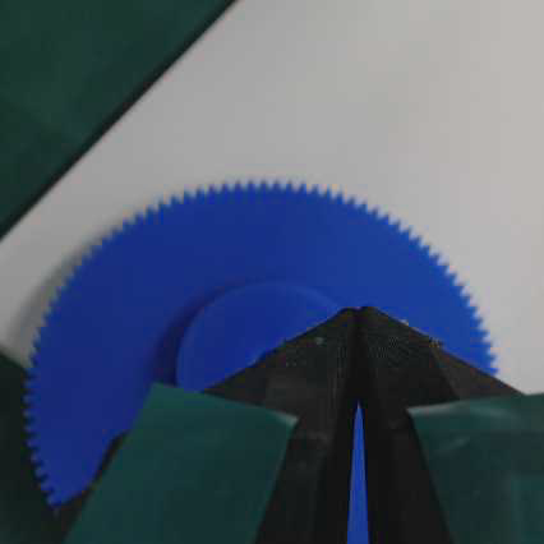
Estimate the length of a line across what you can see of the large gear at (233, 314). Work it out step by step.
True size ~ 14.0 cm
Endpoints: (30, 376), (435, 254)
Size in pixels = sqrt((435 - 30)**2 + (376 - 254)**2) = 423 px
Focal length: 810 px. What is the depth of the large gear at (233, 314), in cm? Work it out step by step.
Depth = focal length * true size / size in pixels = 810 * 14.0 / 423 = 26.8 cm
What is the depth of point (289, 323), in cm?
26.3
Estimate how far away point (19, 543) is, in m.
0.269
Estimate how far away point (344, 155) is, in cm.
32.6
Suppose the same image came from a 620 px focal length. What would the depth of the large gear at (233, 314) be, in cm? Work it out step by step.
Depth = focal length * true size / size in pixels = 620 * 14.0 / 423 = 20.5 cm
